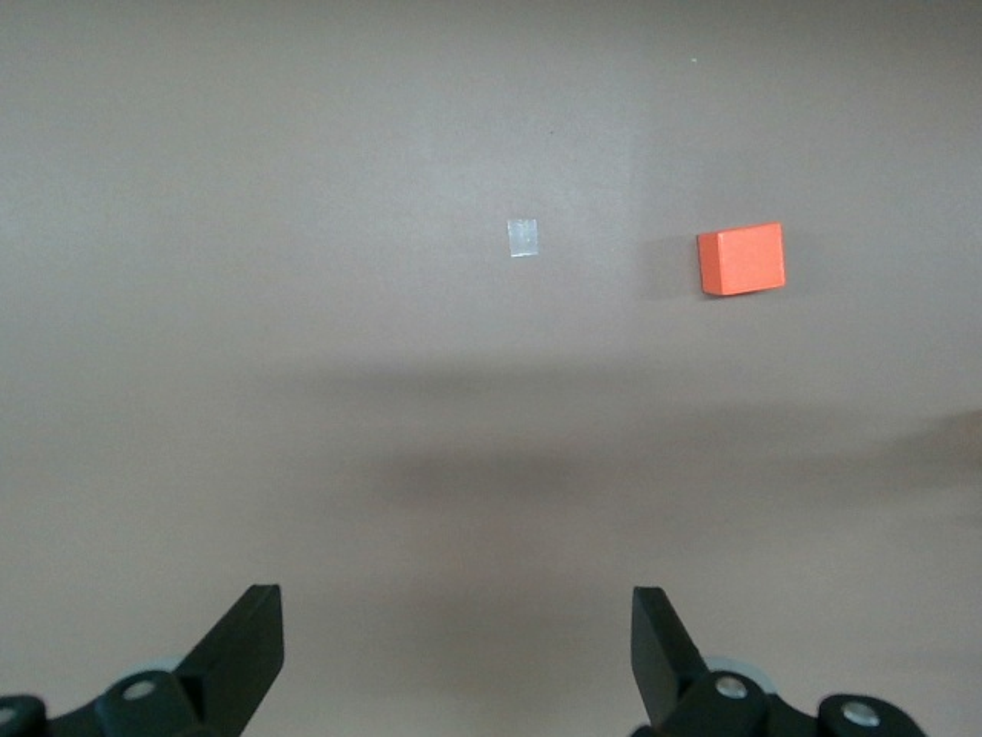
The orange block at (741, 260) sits 39 cm from the gripper's fingertips.
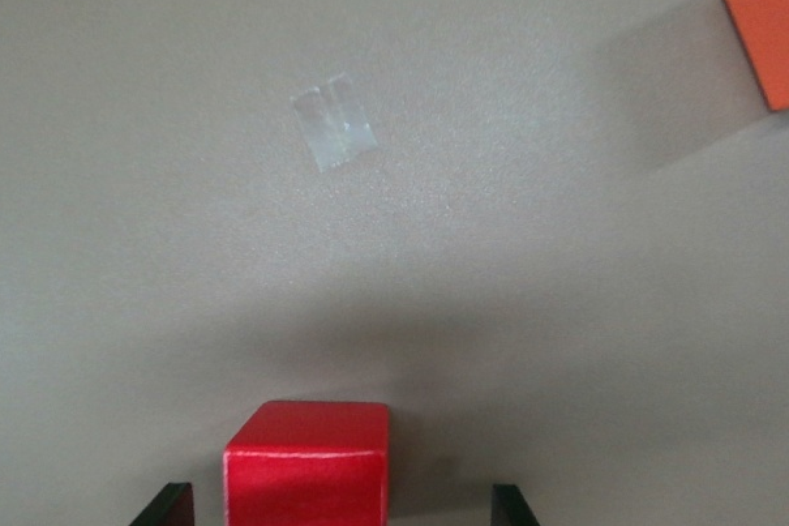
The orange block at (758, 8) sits 21 cm from the gripper's fingertips.
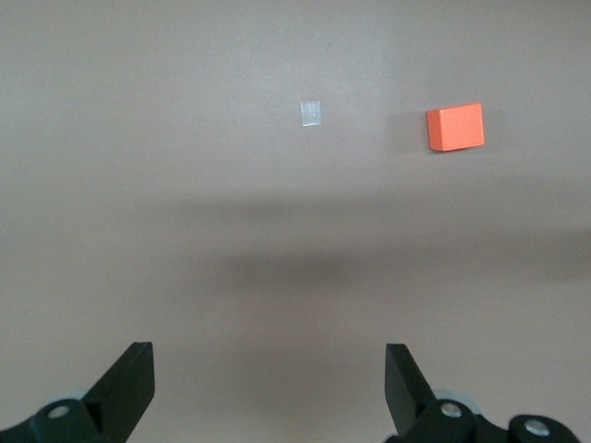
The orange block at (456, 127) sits 39 cm from the gripper's fingertips.
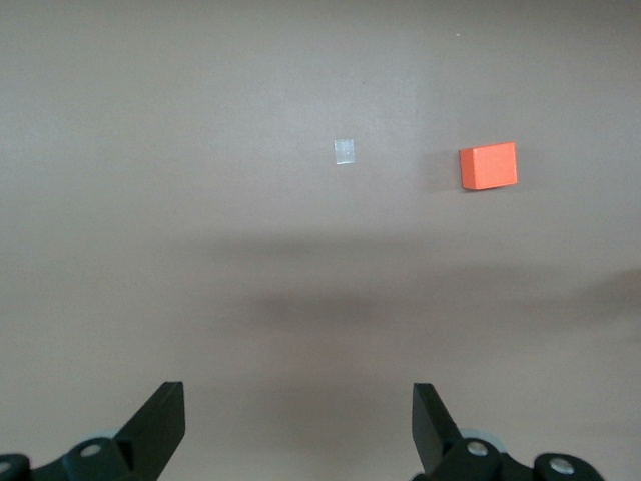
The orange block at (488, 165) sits 39 cm from the gripper's fingertips.
